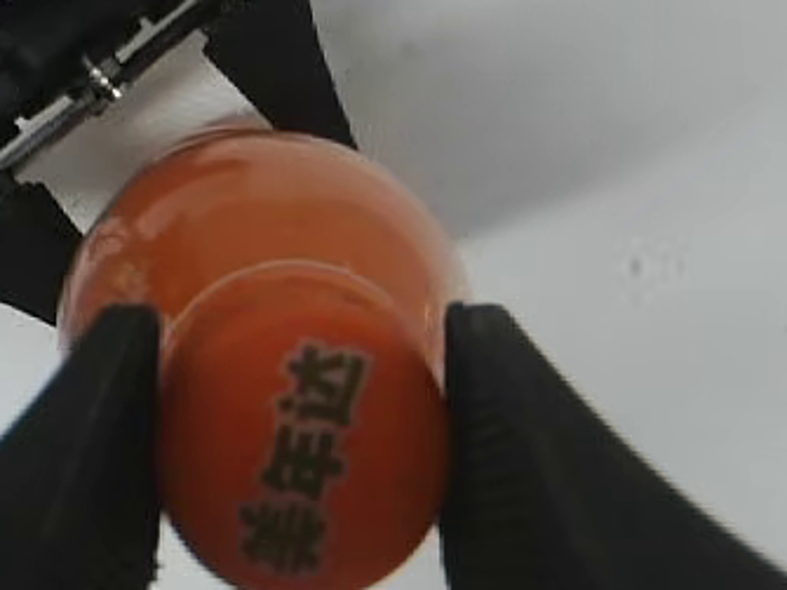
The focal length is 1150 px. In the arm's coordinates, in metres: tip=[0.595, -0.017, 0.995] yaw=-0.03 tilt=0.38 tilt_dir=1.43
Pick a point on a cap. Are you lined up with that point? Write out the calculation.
Cap: at (301, 447)
Where the gripper would land: (307, 398)
Gap right in the picture: about -0.002 m
Gap up in the picture: about -0.002 m
Picture right, in the arm's axes = (cos(yaw), sin(yaw)) = (cos(-0.03), sin(-0.03)) = (1.000, -0.030)
Picture up, in the arm's axes = (-sin(yaw), cos(yaw)) = (0.030, 1.000)
Move = gap right * picture right + gap up * picture up = -0.002 * (1.000, -0.030) + (-0.002) * (0.030, 1.000) = (-0.002, -0.002) m
Goal = tip + move = (0.595, -0.017) + (-0.002, -0.002) = (0.593, -0.019) m
Length of the move = sqrt((-0.002)^2 + (-0.002)^2) = 0.003 m
Lined up (within 0.02 m)? 0.003 < 0.02, so yes
